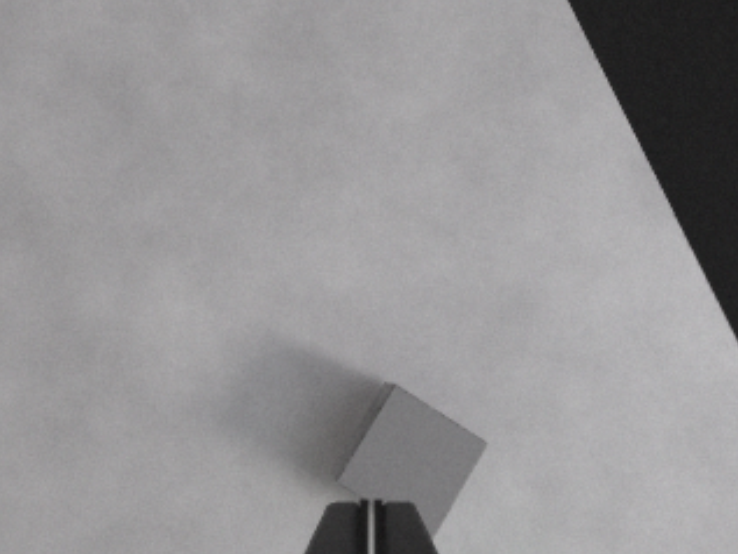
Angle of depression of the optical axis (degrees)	83
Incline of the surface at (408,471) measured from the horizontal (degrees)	0
